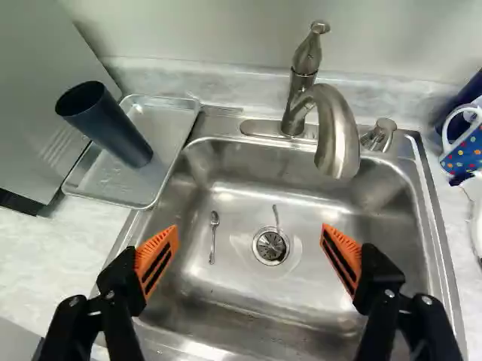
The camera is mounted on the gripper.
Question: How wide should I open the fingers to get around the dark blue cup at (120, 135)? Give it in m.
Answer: Around 0.081 m, I'd say.

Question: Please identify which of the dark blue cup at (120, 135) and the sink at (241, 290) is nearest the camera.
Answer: Closer: the dark blue cup

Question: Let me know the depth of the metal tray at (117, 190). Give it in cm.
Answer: Roughly 40.8 cm.

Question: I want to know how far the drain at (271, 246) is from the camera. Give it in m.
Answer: 0.548 m.

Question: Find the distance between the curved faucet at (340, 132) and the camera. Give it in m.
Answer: The camera is 0.201 m from the curved faucet at (340, 132).

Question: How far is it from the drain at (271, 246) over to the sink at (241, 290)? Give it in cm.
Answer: Roughly 14.8 cm.

